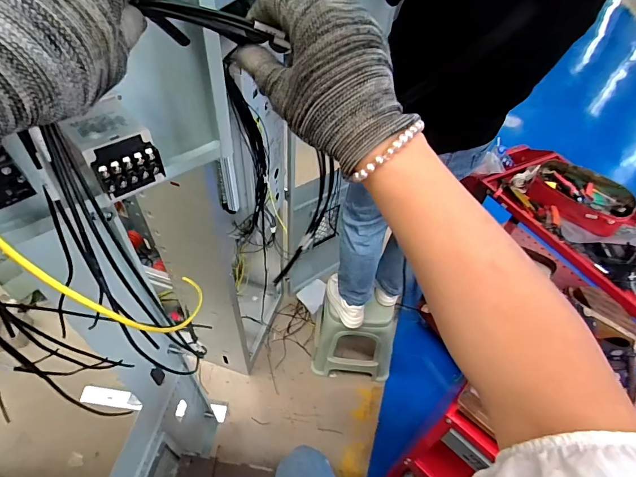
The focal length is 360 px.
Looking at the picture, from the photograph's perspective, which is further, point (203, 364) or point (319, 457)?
point (203, 364)

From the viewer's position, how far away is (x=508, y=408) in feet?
0.737

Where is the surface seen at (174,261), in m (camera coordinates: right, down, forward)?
(-0.474, 0.076, 1.200)

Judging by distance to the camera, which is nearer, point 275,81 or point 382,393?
point 275,81

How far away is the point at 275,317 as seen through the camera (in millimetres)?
1938

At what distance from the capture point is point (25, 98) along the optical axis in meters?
0.141

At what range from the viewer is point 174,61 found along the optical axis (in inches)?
12.14

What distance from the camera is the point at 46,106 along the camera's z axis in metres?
0.150

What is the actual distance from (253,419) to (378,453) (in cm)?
56.6

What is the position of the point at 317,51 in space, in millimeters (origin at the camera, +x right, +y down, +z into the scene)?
(0, -106, 205)

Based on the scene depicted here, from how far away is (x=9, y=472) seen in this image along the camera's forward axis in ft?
4.320

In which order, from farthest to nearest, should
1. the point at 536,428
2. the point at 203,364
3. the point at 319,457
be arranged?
the point at 203,364 → the point at 319,457 → the point at 536,428

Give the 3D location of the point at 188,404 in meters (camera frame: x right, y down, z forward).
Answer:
(-0.438, 0.563, 1.230)

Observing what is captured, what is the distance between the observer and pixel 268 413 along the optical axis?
167.7 centimetres

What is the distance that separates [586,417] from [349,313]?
1.226 metres

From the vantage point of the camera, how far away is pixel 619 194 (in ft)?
3.808

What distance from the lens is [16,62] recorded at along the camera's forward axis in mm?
136

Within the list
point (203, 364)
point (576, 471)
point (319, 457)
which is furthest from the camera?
point (203, 364)

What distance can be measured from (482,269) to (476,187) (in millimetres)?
1174

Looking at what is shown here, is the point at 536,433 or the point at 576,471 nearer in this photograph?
the point at 576,471

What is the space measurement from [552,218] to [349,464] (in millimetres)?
1305

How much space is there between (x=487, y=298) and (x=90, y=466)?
184.0 cm

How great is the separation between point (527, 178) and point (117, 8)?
1340mm
